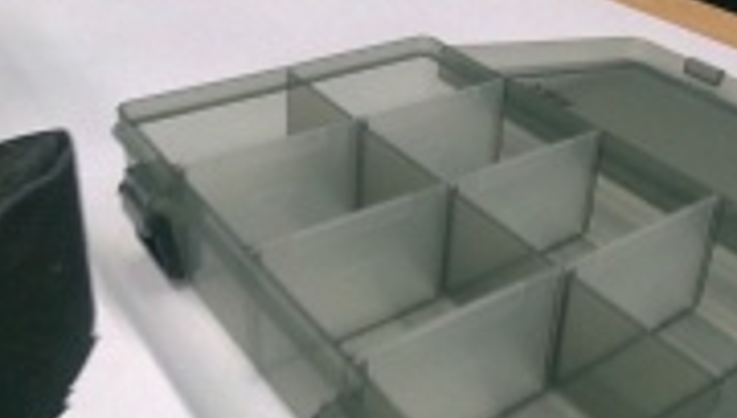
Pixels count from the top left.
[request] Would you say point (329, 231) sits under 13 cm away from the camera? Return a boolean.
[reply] false
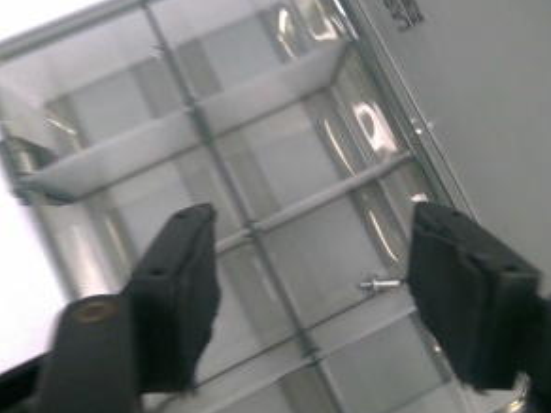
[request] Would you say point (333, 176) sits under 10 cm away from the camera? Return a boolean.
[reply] false
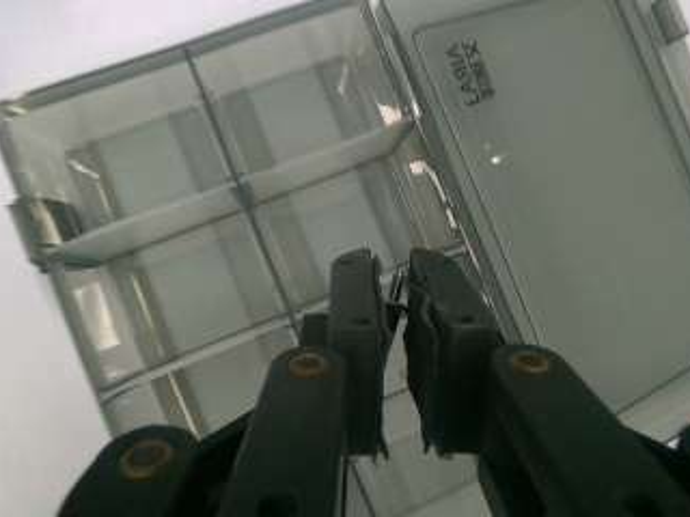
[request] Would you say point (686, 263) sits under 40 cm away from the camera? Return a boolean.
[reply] true
